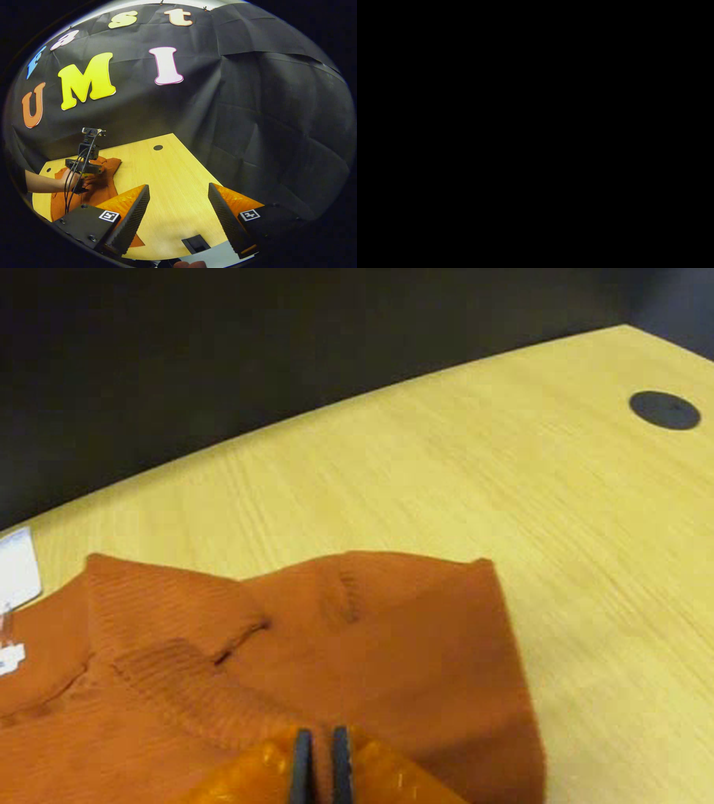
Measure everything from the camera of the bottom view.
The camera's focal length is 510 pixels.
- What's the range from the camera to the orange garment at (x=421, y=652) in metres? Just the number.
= 0.200
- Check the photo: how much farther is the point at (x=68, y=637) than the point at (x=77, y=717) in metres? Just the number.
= 0.035
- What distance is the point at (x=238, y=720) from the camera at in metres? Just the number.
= 0.176
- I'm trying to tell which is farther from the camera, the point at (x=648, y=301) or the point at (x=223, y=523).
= point at (x=648, y=301)
